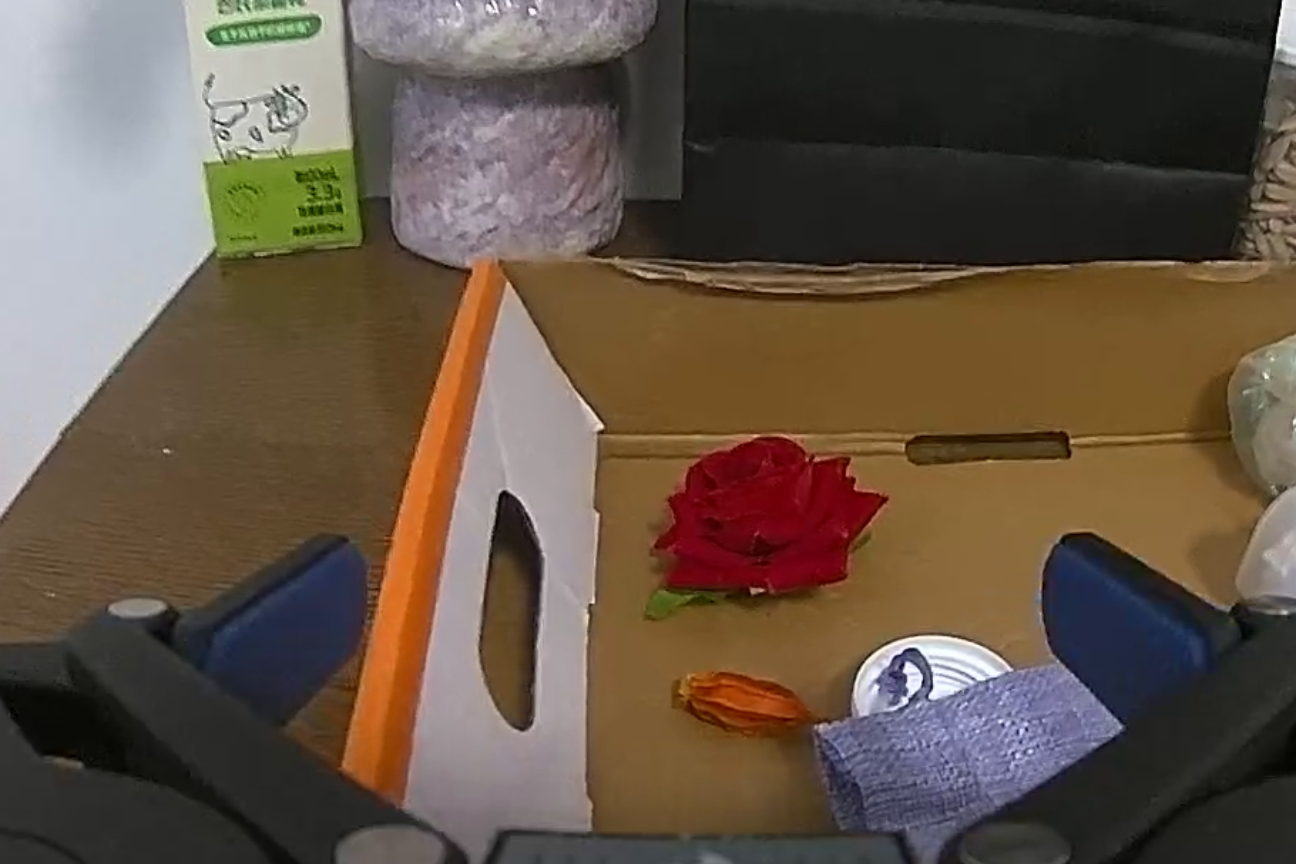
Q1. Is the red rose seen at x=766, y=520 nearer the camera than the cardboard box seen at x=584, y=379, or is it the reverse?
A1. I'd say the red rose.

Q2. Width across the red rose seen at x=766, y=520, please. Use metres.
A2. Maybe 0.054 metres.

